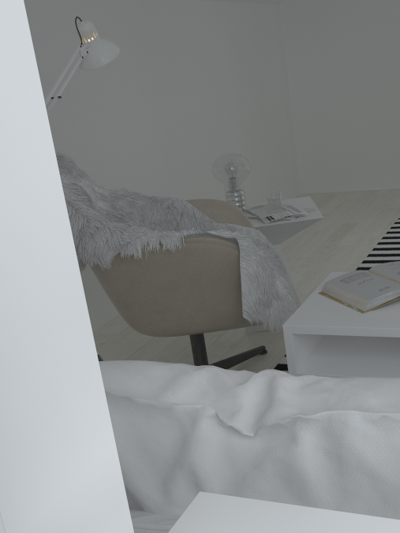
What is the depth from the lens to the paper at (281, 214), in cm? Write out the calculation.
Edges: (246, 212), (308, 212)
Real size across the view ≈ 28.1 cm
Apparent size = 308 − 246 = 62 px
Focal length ≈ 700 px
Depth = focal length × real size / apparent size = 700 × 28.1 / 62 = 317.3 cm
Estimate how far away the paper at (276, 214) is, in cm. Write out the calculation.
Edges: (247, 214), (307, 213)
Real size across the view ≈ 27.0 cm
Apparent size = √((307 − 247)² + (214 − 213)²) = 60 px
Depth = focal length × real size / apparent size = 700 × 27.0 / 60 = 315.0 cm
